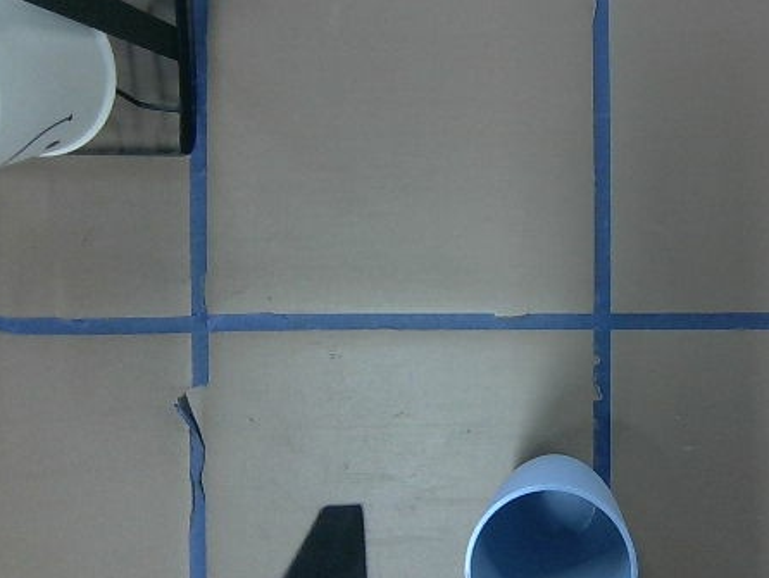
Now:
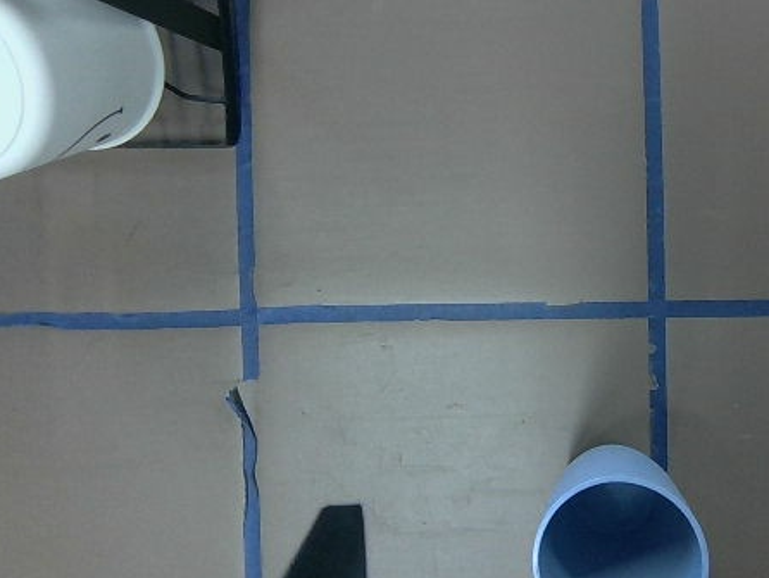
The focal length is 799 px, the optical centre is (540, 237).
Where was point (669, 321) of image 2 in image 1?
[614, 333]
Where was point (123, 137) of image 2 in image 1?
[73, 144]
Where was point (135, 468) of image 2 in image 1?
[82, 473]
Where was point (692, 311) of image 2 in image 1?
[637, 324]
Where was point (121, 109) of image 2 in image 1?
[71, 117]
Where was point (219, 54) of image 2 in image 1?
[176, 64]
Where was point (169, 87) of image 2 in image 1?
[124, 95]
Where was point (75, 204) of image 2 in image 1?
[28, 209]
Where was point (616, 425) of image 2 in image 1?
[560, 435]
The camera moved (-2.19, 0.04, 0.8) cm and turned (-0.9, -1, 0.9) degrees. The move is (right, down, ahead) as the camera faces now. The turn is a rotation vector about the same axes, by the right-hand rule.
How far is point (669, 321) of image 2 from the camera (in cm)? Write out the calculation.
Match in image 1: (614, 333)
Lens distortion: small
Corrected for the turn = (614, 333) rotated by (0.9, 1, -0.9) degrees = (629, 319)
Parallax in x = 629 − 669 = -40 px
Pixels from centre = 629 − 540 = 89 px
Depth = (focal length × move right − pixels from centre × move ahead) ÷ parallax = (799 × (-2.19) − 89 × 0.8) ÷ (-40) = (-1749.81 − 71.2) ÷ (-40) = -1821.01 ÷ (-40) = 45.5 cm
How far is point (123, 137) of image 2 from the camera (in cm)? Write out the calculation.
Match in image 1: (73, 144)
Lens distortion: small
Corrected for the turn = (73, 144) rotated by (0.9, 1, -0.9) degrees = (89, 139)
Parallax in x = 89 − 123 = -34 px
Pixels from centre = 89 − 540 = -451 px
Depth = (focal length × move right − pixels from centre × move ahead) ÷ parallax = (799 × (-2.19) − (-451) × 0.8) ÷ (-34) = (-1749.81 − (-360.8)) ÷ (-34) = -1389.01 ÷ (-34) = 40.9 cm
